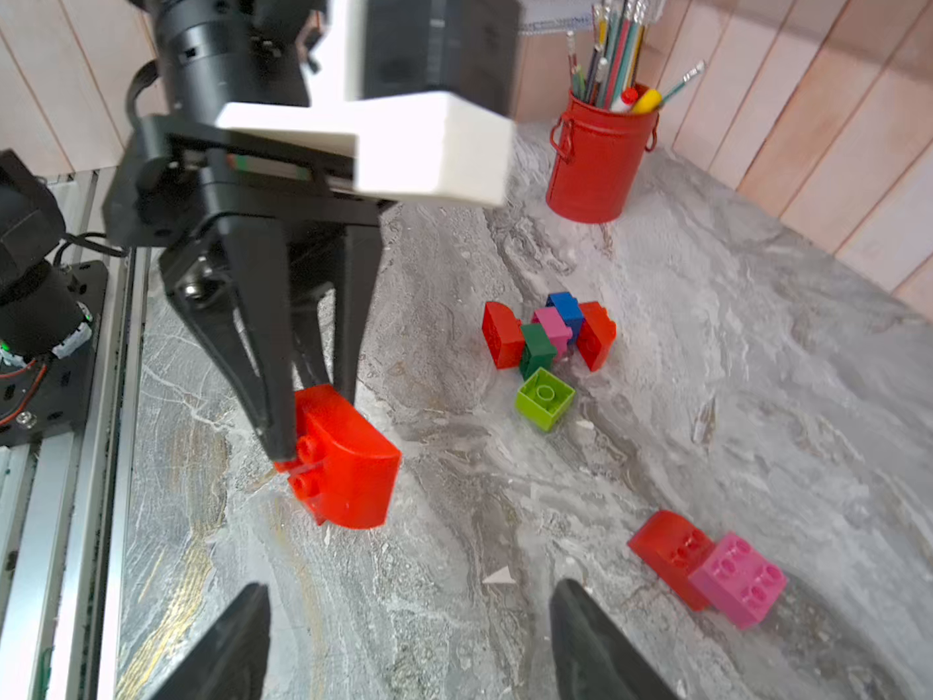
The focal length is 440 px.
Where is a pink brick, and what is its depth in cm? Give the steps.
Pixel: (737, 579)
Edges: (717, 608), (761, 556)
Apparent size = sqrt((761 - 717)**2 + (608 - 556)**2) = 68 px
Actual size ~ 3.6 cm
Distance from the camera = focal length * actual size / apparent size = 440 * 3.6 / 68 = 23.3 cm
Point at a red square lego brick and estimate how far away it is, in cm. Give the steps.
Pixel: (671, 544)
Edges: (662, 579), (706, 535)
Apparent size = sqrt((706 - 662)**2 + (579 - 535)**2) = 62 px
Actual size ~ 3.6 cm
Distance from the camera = focal length * actual size / apparent size = 440 * 3.6 / 62 = 25.5 cm
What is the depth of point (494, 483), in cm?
31.4
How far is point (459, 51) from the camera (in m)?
0.10
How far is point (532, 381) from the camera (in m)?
0.34
